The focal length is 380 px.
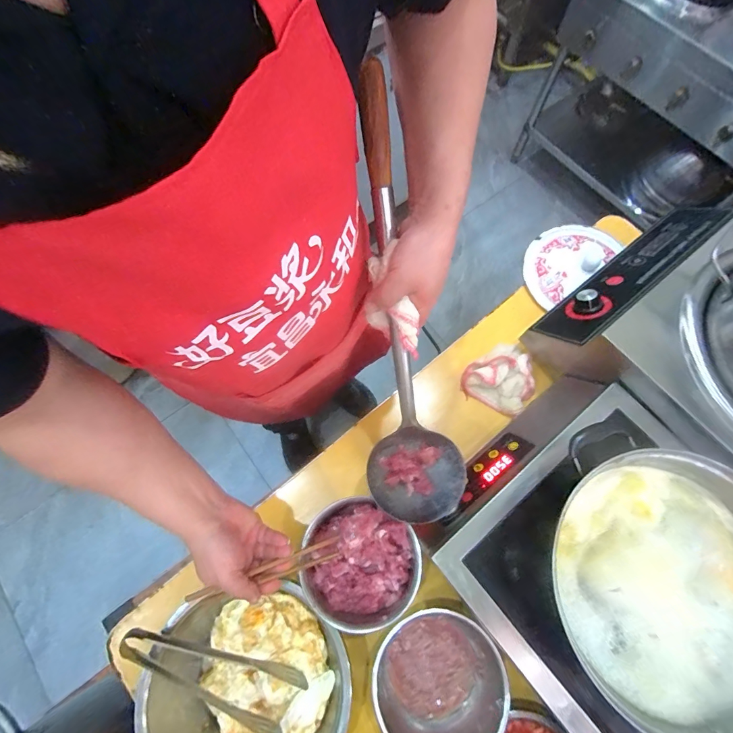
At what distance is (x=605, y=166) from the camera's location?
1473mm

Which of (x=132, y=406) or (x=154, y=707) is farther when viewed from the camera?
(x=154, y=707)

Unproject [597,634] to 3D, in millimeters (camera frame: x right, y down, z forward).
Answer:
(245, 284, 403)

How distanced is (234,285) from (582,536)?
0.459m

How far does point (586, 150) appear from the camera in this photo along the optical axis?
1.512 meters

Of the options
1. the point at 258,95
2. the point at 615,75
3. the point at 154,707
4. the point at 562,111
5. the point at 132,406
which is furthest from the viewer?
the point at 562,111

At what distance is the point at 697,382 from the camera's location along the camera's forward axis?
50.2 cm

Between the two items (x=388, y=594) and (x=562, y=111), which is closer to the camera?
(x=388, y=594)

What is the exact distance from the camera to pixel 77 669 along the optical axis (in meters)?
1.060

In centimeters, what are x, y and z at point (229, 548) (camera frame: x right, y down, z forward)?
(-15.8, 21.0, 43.9)

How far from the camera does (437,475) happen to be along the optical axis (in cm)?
53.3

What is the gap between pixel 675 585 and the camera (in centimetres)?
42.3

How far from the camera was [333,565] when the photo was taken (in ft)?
1.723

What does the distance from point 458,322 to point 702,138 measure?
0.855 m

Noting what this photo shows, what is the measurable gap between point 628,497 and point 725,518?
10.9 cm

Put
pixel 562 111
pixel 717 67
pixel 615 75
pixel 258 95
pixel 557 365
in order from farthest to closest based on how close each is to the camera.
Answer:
1. pixel 562 111
2. pixel 615 75
3. pixel 717 67
4. pixel 557 365
5. pixel 258 95

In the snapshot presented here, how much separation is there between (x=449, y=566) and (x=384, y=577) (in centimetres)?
9.9

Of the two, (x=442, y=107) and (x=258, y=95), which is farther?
(x=442, y=107)

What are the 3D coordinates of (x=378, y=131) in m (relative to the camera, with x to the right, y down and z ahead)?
(0.012, -0.233, 0.378)

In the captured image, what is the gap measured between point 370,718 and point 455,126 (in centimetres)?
73.7

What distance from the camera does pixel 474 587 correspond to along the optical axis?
453 millimetres

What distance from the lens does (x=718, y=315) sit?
20.09 inches

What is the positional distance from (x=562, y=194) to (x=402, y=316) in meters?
1.557
